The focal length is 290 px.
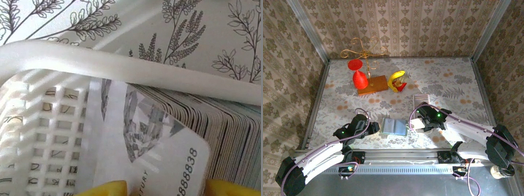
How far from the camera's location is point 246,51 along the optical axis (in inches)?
5.84

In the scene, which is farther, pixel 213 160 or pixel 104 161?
pixel 104 161

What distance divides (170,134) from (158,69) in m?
0.027

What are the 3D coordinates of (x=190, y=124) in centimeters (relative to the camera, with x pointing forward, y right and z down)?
(8.5, 1.8, 0.8)

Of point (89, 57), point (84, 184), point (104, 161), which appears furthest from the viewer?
point (84, 184)

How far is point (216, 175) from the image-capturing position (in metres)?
0.095

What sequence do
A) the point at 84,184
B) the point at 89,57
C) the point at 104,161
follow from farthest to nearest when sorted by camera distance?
the point at 84,184 → the point at 104,161 → the point at 89,57

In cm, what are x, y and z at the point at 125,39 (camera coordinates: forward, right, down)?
(13.0, -0.2, -2.7)

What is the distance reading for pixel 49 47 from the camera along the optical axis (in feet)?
0.273

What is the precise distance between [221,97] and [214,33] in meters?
0.049

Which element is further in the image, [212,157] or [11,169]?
[11,169]

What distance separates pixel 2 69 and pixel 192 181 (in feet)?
0.191

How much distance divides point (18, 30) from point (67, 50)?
44mm

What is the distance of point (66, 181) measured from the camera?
0.144 m

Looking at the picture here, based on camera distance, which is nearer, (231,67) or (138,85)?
(138,85)

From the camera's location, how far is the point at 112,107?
0.347 ft

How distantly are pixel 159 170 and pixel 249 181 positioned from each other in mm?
42

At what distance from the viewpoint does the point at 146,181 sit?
0.084m

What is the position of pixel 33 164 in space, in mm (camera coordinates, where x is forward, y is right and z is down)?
(140, -44, 31)

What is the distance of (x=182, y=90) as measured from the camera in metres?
0.099

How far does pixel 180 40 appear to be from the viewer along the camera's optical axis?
0.136 metres

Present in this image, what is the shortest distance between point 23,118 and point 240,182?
0.305 ft

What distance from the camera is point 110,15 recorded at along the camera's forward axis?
125 mm
